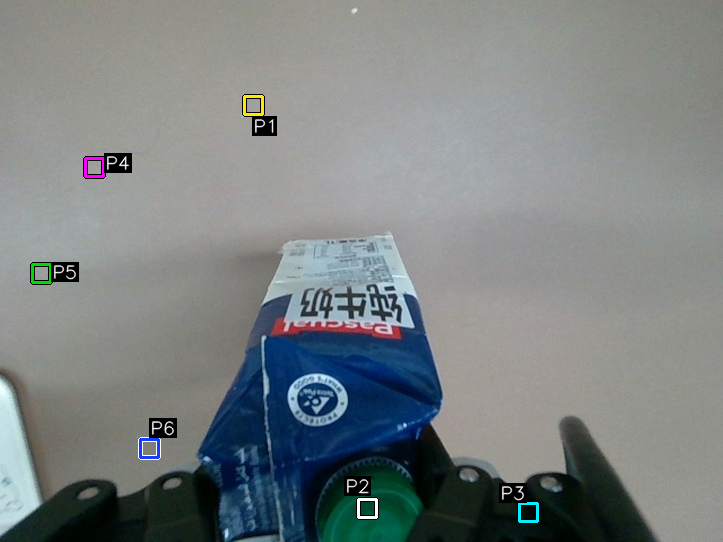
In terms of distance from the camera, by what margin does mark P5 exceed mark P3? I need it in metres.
0.389

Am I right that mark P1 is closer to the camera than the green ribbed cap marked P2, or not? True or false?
False.

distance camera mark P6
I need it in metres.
0.525

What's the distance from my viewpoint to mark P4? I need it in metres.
0.468

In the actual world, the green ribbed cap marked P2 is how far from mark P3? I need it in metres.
0.039

